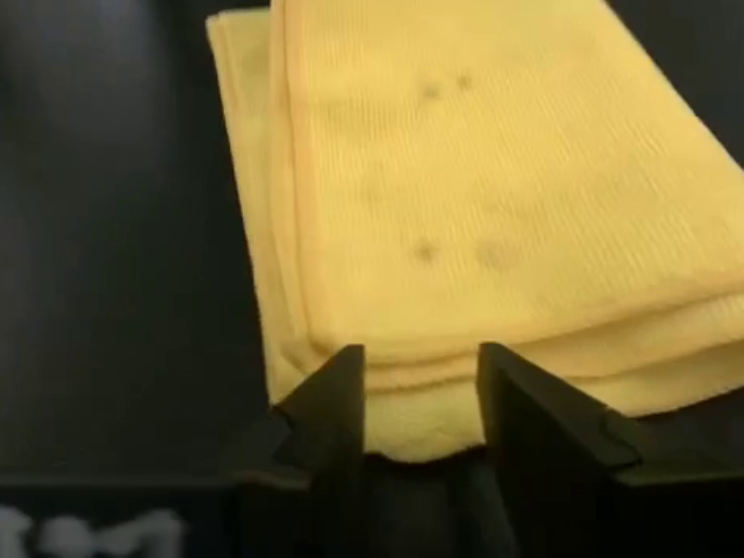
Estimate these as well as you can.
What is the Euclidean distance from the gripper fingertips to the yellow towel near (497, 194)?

0.062 metres

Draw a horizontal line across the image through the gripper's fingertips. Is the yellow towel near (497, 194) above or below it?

above

